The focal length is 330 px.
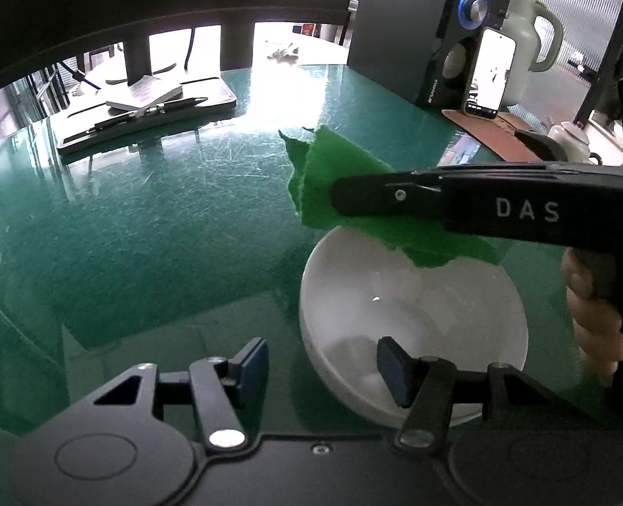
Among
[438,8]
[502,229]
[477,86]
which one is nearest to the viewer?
[502,229]

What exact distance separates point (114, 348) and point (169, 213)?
11.0 centimetres

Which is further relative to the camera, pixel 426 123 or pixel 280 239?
pixel 426 123

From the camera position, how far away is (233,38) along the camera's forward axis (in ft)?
1.730

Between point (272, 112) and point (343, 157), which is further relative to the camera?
point (272, 112)

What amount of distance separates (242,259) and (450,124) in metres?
0.364

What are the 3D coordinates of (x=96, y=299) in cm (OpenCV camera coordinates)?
(-13.6, 2.7, 17.1)

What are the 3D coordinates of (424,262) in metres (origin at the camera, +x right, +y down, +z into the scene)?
(0.055, 0.004, 0.152)

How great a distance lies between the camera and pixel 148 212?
0.224 m

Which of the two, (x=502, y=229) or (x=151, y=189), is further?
(x=151, y=189)

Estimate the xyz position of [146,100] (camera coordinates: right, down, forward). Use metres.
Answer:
(-0.193, -0.180, 0.315)

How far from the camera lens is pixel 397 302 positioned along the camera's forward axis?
17.6 centimetres

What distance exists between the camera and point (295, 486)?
46 millimetres

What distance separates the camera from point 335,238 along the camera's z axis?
0.541 ft

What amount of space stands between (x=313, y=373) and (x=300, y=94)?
36.7cm

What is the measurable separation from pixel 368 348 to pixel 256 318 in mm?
64

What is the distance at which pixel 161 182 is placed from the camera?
24.9cm

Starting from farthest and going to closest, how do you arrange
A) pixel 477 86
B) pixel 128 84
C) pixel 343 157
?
pixel 477 86, pixel 128 84, pixel 343 157

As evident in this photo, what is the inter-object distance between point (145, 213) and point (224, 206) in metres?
0.062

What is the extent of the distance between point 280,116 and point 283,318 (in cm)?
25.5

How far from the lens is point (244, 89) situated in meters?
0.397

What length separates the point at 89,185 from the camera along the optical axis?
0.241 metres

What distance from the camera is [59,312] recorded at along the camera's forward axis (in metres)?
0.160
